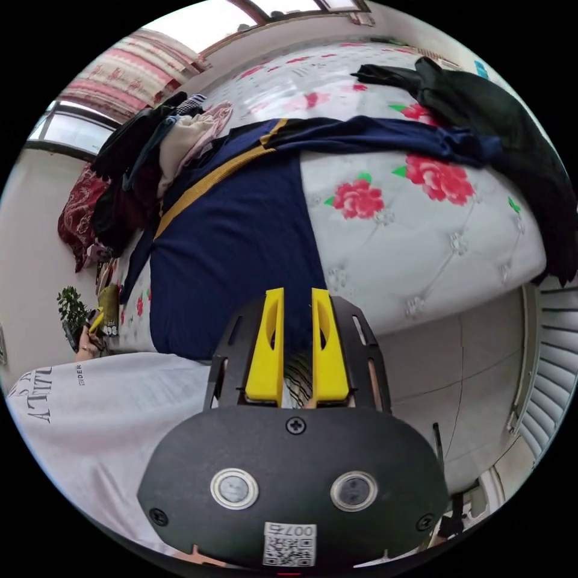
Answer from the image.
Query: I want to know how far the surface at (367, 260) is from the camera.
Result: 25.1 centimetres
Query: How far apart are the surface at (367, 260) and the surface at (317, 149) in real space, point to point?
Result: 28.2 centimetres
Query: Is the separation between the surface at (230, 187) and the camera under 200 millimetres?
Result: nope
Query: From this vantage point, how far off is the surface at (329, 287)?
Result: 26.9 centimetres
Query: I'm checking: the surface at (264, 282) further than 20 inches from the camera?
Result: nope
